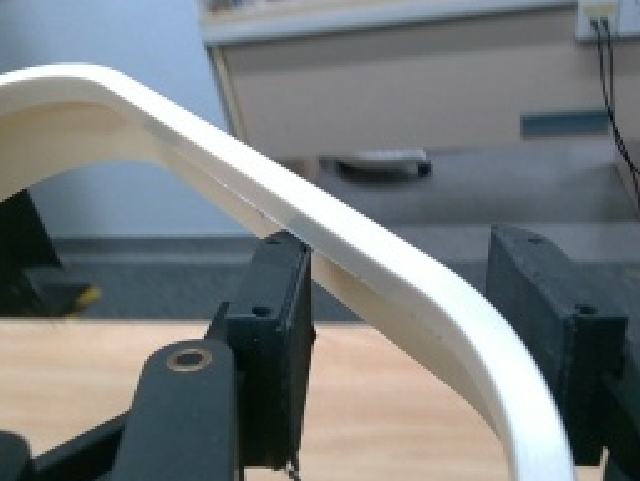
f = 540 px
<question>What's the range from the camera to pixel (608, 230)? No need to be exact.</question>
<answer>155 cm.</answer>
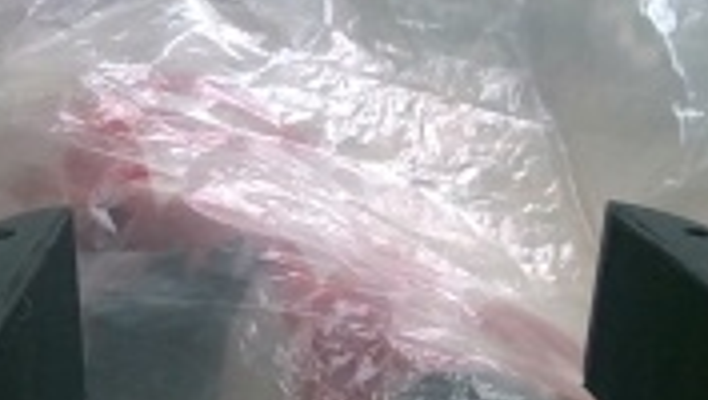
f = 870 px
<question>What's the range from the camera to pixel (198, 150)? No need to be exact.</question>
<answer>15 cm.</answer>
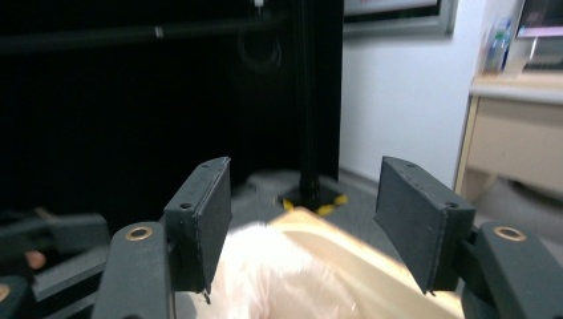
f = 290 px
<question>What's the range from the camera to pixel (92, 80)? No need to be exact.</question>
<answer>107 cm.</answer>
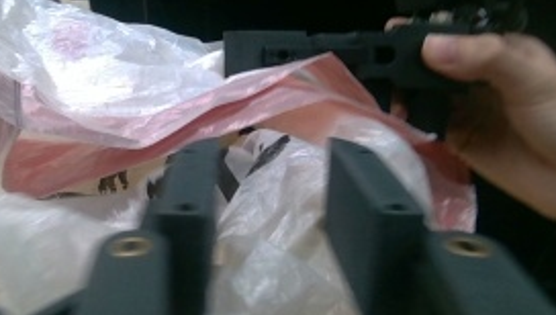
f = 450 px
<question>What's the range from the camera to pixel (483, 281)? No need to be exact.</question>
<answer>6 cm.</answer>
